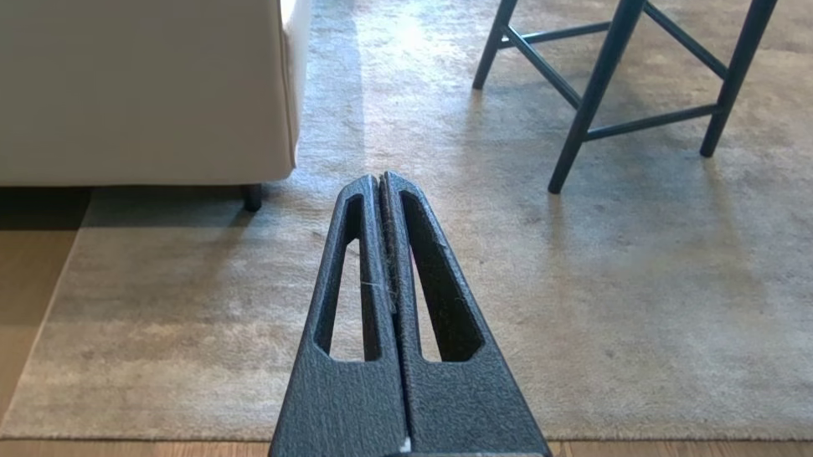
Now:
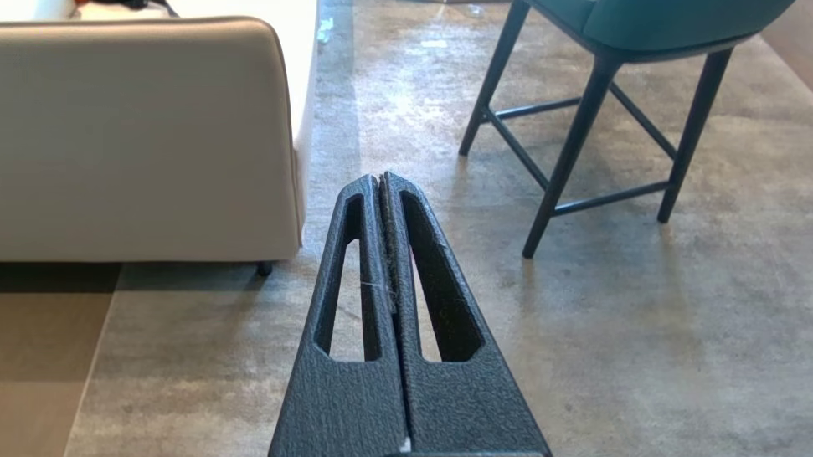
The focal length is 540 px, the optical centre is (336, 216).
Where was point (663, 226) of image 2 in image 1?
[707, 160]
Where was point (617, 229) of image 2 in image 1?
[655, 164]
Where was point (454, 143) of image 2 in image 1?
[467, 77]
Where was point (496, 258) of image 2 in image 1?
[519, 193]
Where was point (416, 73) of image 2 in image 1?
[424, 9]
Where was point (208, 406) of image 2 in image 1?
[182, 352]
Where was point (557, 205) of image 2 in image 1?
[590, 126]
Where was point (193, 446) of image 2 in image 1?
[164, 396]
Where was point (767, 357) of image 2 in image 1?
out of view
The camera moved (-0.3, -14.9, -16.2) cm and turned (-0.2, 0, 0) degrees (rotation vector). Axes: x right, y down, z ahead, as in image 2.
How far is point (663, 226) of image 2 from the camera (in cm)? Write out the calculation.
Match in image 1: (707, 160)
Lens distortion: small
Without the rotation = (707, 160) rotated by (0.2, 0, 0) degrees = (707, 158)
Parallax in y = 158 - 226 = -68 px
Pixels from centre = 158 - 216 = -58 px
Depth = (focal length · move down - pixels from centre · move ahead) / parallax = (540 · (-14.9) - (-58) · (-16.2)) / (-68) = (-8046 - 939.6) / (-68) = -8985.6 / (-68) = 132.1 cm
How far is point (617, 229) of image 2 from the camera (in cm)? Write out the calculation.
Match in image 1: (655, 164)
Lens distortion: small
Without the rotation = (655, 164) rotated by (0.2, 0, 0) degrees = (655, 162)
Parallax in y = 162 - 229 = -67 px
Pixels from centre = 162 - 216 = -54 px
Depth = (focal length · move down - pixels from centre · move ahead) / parallax = (540 · (-14.9) - (-54) · (-16.2)) / (-67) = (-8046 - 874.8) / (-67) = -8920.8 / (-67) = 133.1 cm
